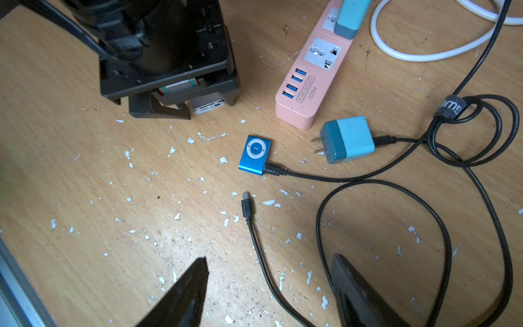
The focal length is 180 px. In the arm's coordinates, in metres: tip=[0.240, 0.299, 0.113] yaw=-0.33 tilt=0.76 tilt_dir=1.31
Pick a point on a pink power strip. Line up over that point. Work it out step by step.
Pink power strip: pixel (302, 91)
Going straight down, the gripper lands at: (271, 243)
Gap right in the image ≈ 0.036 m
Gap up in the image ≈ 0.151 m
Image right, in the arm's axes = (cos(yaw), sin(yaw)) = (cos(-0.33), sin(-0.33)) = (0.946, -0.324)
Image up, in the arm's axes = (-sin(yaw), cos(yaw)) = (0.324, 0.946)
Move = gap right · image right + gap up · image up = 0.036 · (0.946, -0.324) + 0.151 · (0.324, 0.946) = (0.083, 0.131) m
New position = tip + move = (0.240, 0.299) + (0.083, 0.131) = (0.323, 0.430) m
Length of the move = √(0.083² + 0.131²) = 0.155 m
Already lined up (within 0.02 m)? 0.155 ≥ 0.02, so no
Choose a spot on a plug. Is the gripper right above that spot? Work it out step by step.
Plug: pixel (347, 141)
Going straight down, the gripper lands at: (271, 243)
Gap right in the image ≈ 0.080 m
Gap up in the image ≈ 0.096 m
Image right, in the arm's axes = (cos(yaw), sin(yaw)) = (cos(-0.33), sin(-0.33)) = (0.946, -0.324)
Image up, in the arm's axes = (-sin(yaw), cos(yaw)) = (0.324, 0.946)
Move = gap right · image right + gap up · image up = 0.080 · (0.946, -0.324) + 0.096 · (0.324, 0.946) = (0.107, 0.065) m
New position = tip + move = (0.240, 0.299) + (0.107, 0.065) = (0.347, 0.364) m
Length of the move = √(0.107² + 0.065²) = 0.125 m
Lined up (within 0.02 m)? 0.125 ≥ 0.02, so no
